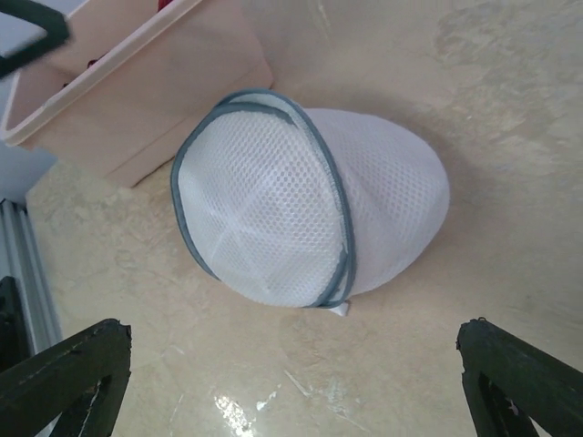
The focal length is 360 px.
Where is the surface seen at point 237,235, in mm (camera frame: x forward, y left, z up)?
(249, 38, -13)

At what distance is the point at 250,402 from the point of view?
268 millimetres

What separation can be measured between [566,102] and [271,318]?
283mm

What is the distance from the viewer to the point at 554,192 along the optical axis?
0.792 ft

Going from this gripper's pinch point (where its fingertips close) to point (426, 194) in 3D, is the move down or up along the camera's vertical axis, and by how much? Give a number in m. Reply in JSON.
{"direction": "up", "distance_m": 0.046}

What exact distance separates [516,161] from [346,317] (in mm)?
171

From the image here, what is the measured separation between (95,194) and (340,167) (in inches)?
17.29

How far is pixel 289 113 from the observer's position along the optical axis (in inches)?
8.15

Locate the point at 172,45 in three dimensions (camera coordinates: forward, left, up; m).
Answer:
(0.338, 0.114, 0.164)

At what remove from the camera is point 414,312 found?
0.246 m

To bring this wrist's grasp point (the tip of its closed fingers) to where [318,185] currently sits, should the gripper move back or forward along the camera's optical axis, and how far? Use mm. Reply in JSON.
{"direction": "forward", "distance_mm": 118}

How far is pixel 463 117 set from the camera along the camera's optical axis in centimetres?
30.0

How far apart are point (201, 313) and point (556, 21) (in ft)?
1.321

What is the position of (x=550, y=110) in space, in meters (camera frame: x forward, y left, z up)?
(0.269, -0.197, 0.081)

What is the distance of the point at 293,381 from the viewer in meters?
0.262

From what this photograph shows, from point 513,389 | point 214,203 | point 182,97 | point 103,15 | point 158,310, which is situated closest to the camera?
point 513,389

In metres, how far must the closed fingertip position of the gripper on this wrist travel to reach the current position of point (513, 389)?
0.050

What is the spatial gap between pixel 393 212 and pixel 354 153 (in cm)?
4.1

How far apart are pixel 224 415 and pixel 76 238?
0.339 m

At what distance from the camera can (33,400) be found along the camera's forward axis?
0.201 feet

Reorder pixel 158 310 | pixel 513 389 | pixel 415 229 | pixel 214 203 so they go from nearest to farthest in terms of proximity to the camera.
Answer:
pixel 513 389 → pixel 415 229 → pixel 214 203 → pixel 158 310

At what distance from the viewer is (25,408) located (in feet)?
0.197

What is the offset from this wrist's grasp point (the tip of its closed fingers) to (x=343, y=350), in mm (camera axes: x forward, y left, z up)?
(160, -37, -63)

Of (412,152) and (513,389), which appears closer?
(513,389)

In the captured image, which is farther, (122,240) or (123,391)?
(122,240)

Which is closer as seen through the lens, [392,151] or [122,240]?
[392,151]

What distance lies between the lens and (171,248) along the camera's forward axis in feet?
1.264
